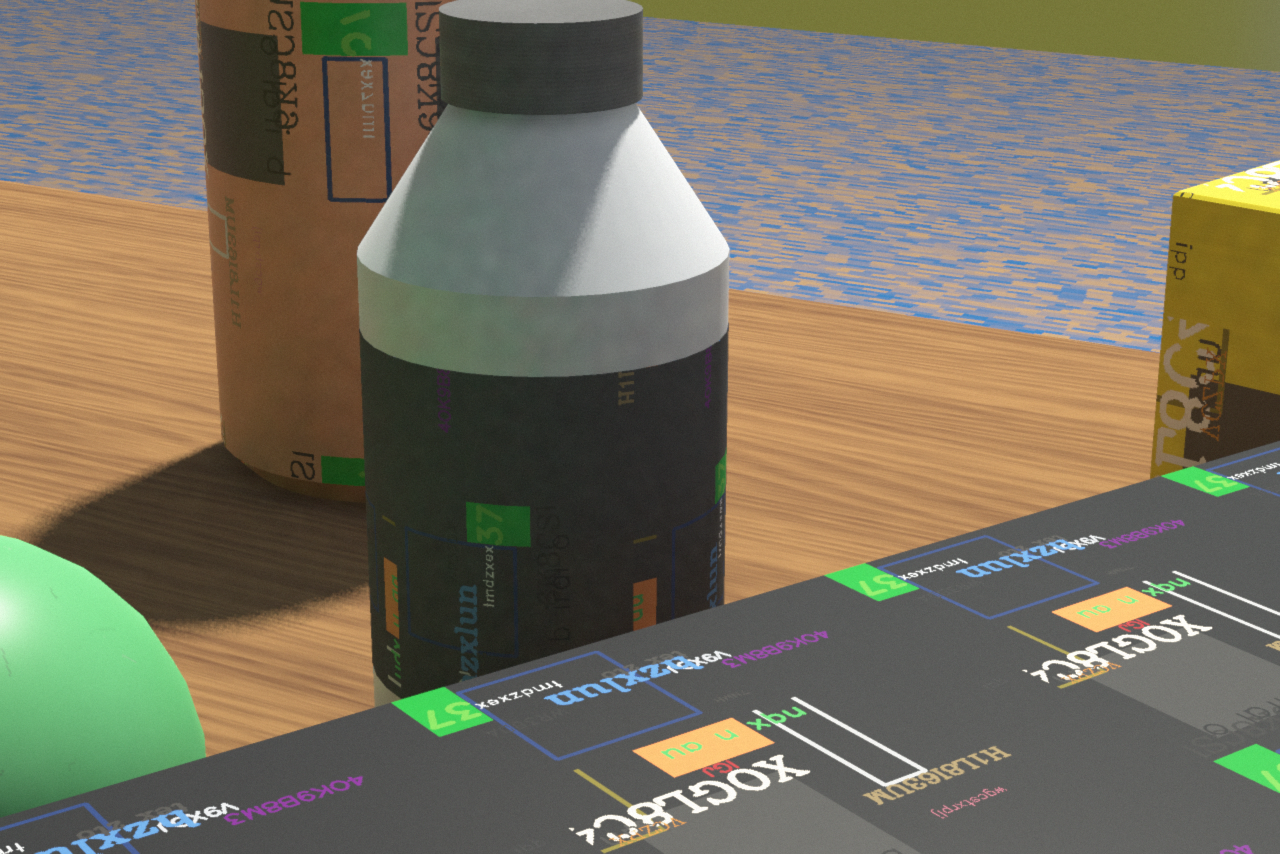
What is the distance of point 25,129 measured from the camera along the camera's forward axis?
418.3 centimetres

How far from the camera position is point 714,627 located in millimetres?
269

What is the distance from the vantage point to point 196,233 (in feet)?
2.26

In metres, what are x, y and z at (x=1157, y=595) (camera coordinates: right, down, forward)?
(0.065, 0.021, 0.278)

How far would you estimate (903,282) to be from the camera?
10.337 ft

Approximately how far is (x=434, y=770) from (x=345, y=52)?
22.7 cm

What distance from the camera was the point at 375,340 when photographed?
328 mm

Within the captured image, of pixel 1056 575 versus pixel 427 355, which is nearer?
pixel 1056 575

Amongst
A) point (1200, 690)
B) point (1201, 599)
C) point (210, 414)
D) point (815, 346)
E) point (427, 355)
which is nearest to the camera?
point (1200, 690)

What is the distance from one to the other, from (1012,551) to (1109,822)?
7.3cm

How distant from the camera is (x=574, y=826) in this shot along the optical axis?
8.75 inches

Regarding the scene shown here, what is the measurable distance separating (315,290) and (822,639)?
208mm

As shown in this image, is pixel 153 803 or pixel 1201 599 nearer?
pixel 153 803

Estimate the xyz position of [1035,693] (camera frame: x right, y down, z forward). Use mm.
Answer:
(45, 30, 251)

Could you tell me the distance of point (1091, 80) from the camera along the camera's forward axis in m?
4.72

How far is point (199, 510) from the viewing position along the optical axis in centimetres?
46.2

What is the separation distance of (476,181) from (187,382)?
24.5 centimetres
